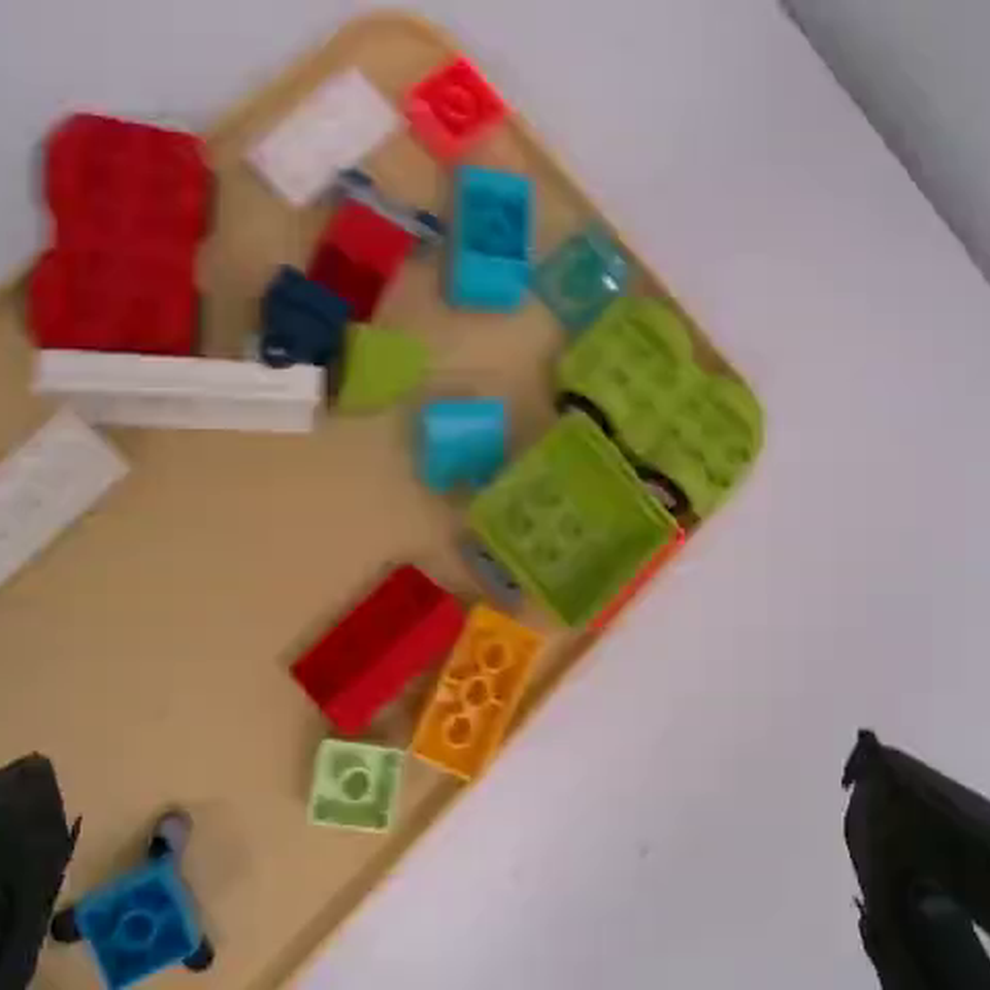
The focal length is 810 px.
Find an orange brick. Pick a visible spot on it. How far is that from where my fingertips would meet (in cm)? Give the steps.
Where the fingertips would meet: at (459, 795), depth: about 9.5 cm
Orange brick: at (477, 691), depth: about 32.2 cm
Ahead = object depth - fingertip depth = 32.2 - 9.5 = 22.7 cm
Right of the fingertips: about 0.8 cm
Down from the fingertips: about 4.1 cm
Distance = sqrt(ahead^2 + right^2 + down^2) = sqrt(22.7^2 + 0.8^2 + 4.1^2) = 23.1 cm
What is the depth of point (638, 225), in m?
0.386
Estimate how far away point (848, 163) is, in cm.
42.0
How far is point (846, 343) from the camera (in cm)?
40.8
